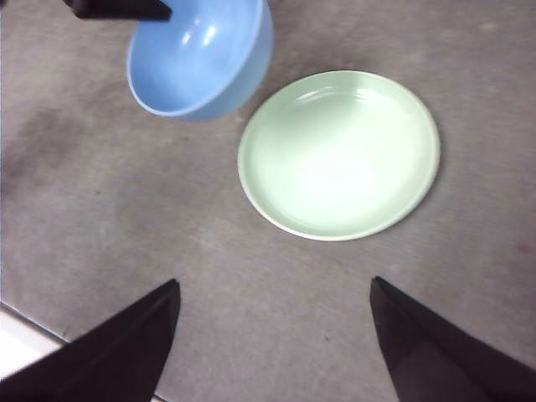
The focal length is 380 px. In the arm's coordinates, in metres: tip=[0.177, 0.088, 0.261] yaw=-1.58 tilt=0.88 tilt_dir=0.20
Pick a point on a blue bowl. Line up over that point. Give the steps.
Blue bowl: pixel (196, 64)
Going straight down, the gripper lands at: (340, 358)
Gap right in the picture ≈ -0.109 m
Gap up in the picture ≈ 0.257 m
Picture right, in the arm's axes = (cos(yaw), sin(yaw)) = (cos(-1.58), sin(-1.58)) = (-0.009, -1.000)
Picture up, in the arm's axes = (-sin(yaw), cos(yaw)) = (1.000, -0.009)
Move = gap right × picture right + gap up × picture up = -0.109 × (-0.009, -1.000) + 0.257 × (1.000, -0.009) = (0.258, 0.107) m
Goal = tip + move = (0.177, 0.088) + (0.258, 0.107) = (0.435, 0.195) m
Distance to move = √(0.258² + 0.107²) = 0.279 m
Lined up before the move (within 0.02 m)? 0.279 ≥ 0.02, so no
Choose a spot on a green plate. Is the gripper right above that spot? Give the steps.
Green plate: pixel (339, 150)
Going straight down, the gripper lands at: (340, 358)
Gap right in the picture ≈ 0.017 m
Gap up in the picture ≈ 0.207 m
Picture right, in the arm's axes = (cos(yaw), sin(yaw)) = (cos(-1.58), sin(-1.58)) = (-0.009, -1.000)
Picture up, in the arm's axes = (-sin(yaw), cos(yaw)) = (1.000, -0.009)
Move = gap right × picture right + gap up × picture up = 0.017 × (-0.009, -1.000) + 0.207 × (1.000, -0.009) = (0.207, -0.019) m
Goal = tip + move = (0.177, 0.088) + (0.207, -0.019) = (0.384, 0.069) m
Distance to move = √(0.207² + (-0.019)²) = 0.208 m
Lined up (within 0.02 m)? 0.208 ≥ 0.02, so no
